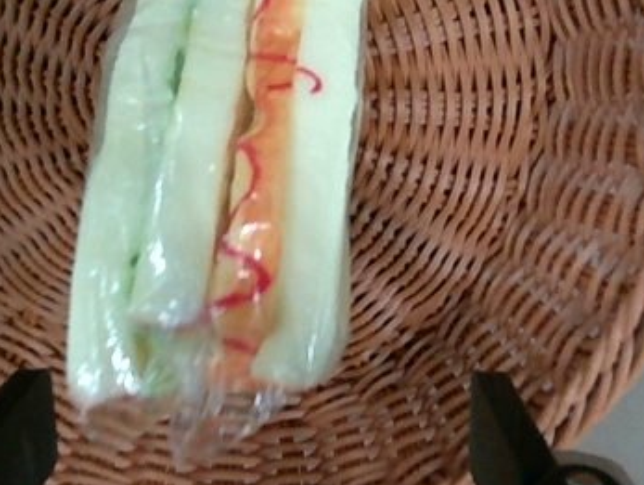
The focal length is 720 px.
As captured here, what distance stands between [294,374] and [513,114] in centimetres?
12.4

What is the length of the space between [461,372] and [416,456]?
0.030 m

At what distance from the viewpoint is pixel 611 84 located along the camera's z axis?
0.641 feet

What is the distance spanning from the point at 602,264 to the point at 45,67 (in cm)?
18.4

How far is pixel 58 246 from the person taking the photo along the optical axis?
25.2 centimetres

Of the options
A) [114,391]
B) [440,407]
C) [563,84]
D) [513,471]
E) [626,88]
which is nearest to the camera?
[513,471]

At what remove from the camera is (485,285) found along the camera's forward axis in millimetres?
241

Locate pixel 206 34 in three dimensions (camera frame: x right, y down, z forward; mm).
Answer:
(-24, -43, 147)

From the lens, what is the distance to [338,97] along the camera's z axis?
0.480 feet

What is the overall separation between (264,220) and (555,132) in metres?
0.121

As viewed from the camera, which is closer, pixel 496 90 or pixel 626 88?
pixel 626 88

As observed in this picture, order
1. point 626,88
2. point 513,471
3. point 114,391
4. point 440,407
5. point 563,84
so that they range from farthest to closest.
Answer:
point 440,407 > point 563,84 > point 626,88 > point 114,391 > point 513,471

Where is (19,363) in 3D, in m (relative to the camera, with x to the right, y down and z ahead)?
(-0.108, 0.043, 0.259)

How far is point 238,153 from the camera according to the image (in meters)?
0.140

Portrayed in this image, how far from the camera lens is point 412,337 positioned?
24.9cm

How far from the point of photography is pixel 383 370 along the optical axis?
25.1 centimetres

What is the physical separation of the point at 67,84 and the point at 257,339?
0.454ft

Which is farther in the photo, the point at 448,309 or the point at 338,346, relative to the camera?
the point at 448,309

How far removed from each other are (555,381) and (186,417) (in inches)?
4.42

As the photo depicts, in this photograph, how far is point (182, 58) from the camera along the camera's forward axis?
0.148 meters

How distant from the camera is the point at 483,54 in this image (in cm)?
21.5

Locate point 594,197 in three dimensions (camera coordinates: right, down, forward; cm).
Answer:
(7.8, -1.3, 20.5)
